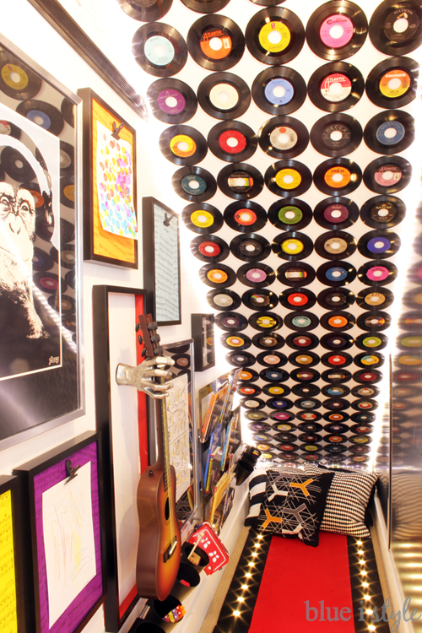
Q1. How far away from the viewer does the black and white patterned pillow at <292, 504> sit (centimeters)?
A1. 246.0 cm

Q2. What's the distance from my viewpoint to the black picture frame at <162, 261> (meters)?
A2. 1.453 m

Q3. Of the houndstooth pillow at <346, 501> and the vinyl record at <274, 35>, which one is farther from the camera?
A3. The houndstooth pillow

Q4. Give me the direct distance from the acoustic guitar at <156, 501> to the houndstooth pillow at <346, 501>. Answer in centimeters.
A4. 165.2 cm

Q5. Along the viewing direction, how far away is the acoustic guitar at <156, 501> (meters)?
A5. 1.156 m

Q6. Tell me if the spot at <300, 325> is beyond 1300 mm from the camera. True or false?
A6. True

